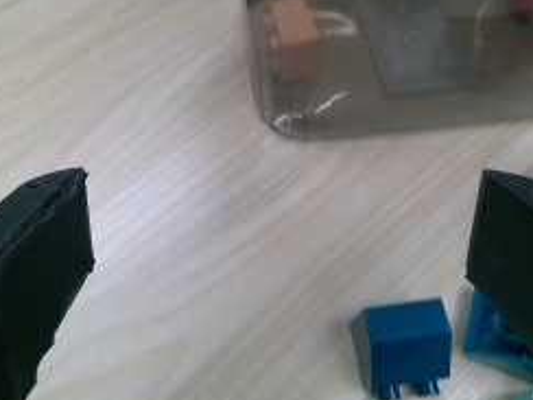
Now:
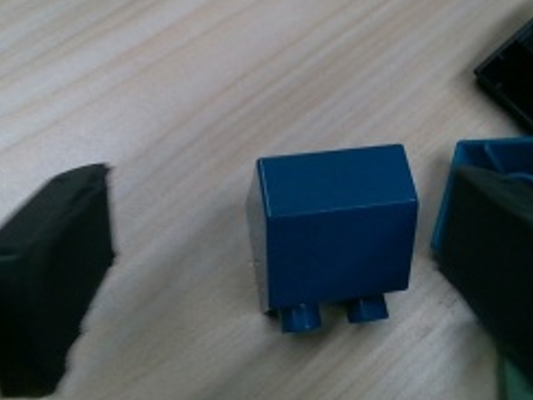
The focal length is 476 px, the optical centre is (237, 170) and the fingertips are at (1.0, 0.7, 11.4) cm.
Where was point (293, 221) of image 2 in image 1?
[384, 343]
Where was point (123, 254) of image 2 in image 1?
[279, 355]
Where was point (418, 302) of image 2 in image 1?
[458, 384]
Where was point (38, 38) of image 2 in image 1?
[213, 219]
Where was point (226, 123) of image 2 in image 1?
[332, 271]
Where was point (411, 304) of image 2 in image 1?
[453, 386]
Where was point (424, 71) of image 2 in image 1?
[453, 231]
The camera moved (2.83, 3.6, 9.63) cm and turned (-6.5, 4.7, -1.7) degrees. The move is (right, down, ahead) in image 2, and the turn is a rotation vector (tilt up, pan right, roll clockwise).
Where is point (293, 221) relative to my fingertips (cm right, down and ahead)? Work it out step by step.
In image 1: (384, 343)
Lens distortion: small
With the camera's turn undone = (384, 343) rotated by (6.5, -4.7, 1.7) degrees = (334, 285)
Shift in y = 285 − 221 = 64 px
Pixels from centre = 285 − 170 = 115 px
Depth = (focal length × move down − pixels from centre × move ahead) ÷ shift = (476 × 3.6 − 115 × 9.63) ÷ 64 = (1713.6 − 1107.45) ÷ 64 = 606.15 ÷ 64 = 9.5 cm
Right of the camera = (x − centre x) × depth ÷ focal length = (293 − 237) × 9.5 ÷ 476 = 1.1 cm
Down from the camera = (y − centre y) × depth ÷ focal length = (221 − 170) × 9.5 ÷ 476 = 1.0 cm
From the fingertips = (right, down, depth) − fingertips = (1.1, 1.0, 9.5) − (1.0, 0.7, 11.4) = (0.1, 0.3, -1.9) cm
If I closed now, would that point be between the fingertips? yes
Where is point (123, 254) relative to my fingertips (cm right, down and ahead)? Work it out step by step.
In image 1: (279, 355)
Lens distortion: small
With the camera's turn undone = (279, 355) rotated by (6.5, -4.7, 1.7) degrees = (234, 295)
Shift in x = 234 − 123 = 111 px
Pixels from centre = 234 − 237 = -3 px
Depth = (focal length × move right − pixels from centre × move ahead) ÷ shift = (476 × 2.83 − (-3) × 9.63) ÷ 111 = (1347.08 − (-28.89)) ÷ 111 = 1375.97 ÷ 111 = 12.4 cm
Right of the camera = (x − centre x) × depth ÷ focal length = (123 − 237) × 12.4 ÷ 476 = -3.0 cm
Down from the camera = (y − centre y) × depth ÷ focal length = (254 − 170) × 12.4 ÷ 476 = 2.2 cm
From the fingertips = (right, down, depth) − fingertips = (-3.0, 2.2, 12.4) − (1.0, 0.7, 11.4) = (-4.0, 1.5, 1.0) cm
If I closed now, would that point be between the fingertips? maybe
